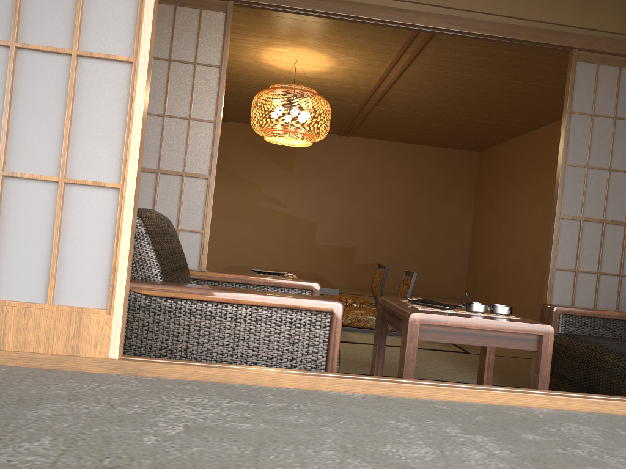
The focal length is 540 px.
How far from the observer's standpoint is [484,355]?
2442mm

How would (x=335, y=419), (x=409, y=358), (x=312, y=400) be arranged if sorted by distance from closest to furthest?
1. (x=335, y=419)
2. (x=312, y=400)
3. (x=409, y=358)

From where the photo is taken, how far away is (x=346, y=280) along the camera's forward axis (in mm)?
8941

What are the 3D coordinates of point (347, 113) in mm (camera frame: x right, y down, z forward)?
(472, -1797, 7403)

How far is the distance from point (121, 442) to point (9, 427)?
0.60ft

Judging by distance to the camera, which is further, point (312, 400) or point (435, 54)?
point (435, 54)

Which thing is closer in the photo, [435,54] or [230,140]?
[435,54]

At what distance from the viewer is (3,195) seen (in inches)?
113

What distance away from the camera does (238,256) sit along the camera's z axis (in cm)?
878

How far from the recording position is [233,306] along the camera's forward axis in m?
1.74

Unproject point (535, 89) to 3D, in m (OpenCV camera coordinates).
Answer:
(2.28, -1.60, 5.55)

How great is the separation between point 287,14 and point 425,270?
5636mm

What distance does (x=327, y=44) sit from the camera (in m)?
4.89

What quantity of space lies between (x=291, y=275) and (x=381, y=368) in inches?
119

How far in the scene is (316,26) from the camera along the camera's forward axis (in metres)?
4.52

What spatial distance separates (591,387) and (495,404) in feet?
3.85

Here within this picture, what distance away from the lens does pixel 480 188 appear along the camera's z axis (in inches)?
350

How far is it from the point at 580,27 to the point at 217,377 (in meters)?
2.96

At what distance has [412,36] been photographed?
4470 mm

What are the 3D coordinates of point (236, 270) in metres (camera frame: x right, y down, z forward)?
(-0.74, 0.25, 5.24)

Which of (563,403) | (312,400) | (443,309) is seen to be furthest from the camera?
(443,309)

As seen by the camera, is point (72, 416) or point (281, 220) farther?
point (281, 220)

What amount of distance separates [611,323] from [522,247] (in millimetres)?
4787
